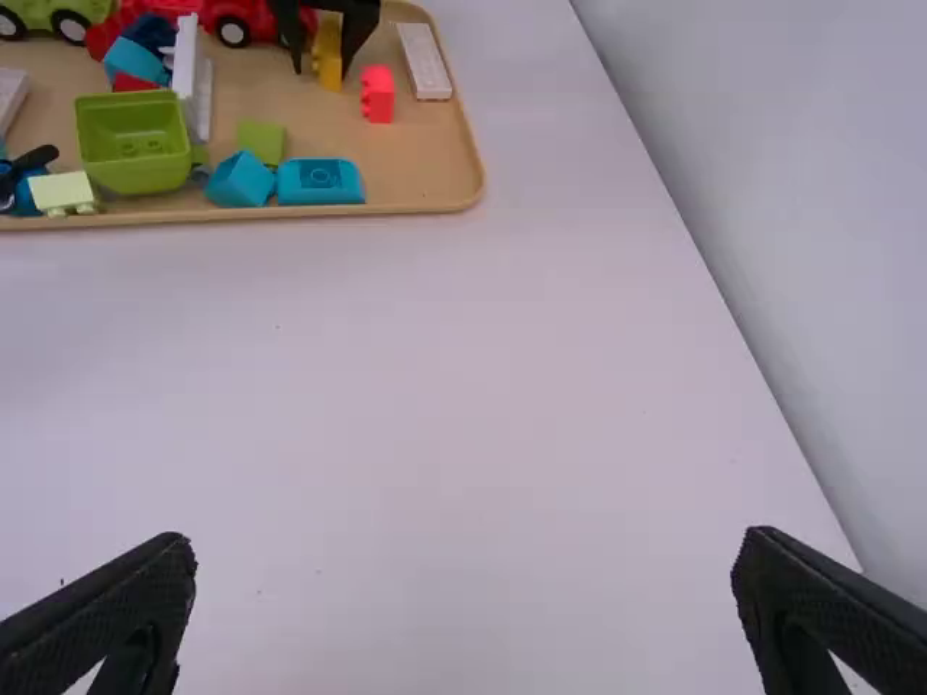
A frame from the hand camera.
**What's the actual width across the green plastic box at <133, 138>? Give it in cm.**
About 6.6 cm across.

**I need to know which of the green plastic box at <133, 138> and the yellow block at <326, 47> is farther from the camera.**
My answer is the yellow block.

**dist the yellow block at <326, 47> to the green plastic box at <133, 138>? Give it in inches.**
approx 6.9 in

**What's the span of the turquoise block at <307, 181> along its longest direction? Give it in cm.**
5.9 cm or so.

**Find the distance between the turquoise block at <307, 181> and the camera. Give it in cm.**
I'd say 41.5 cm.

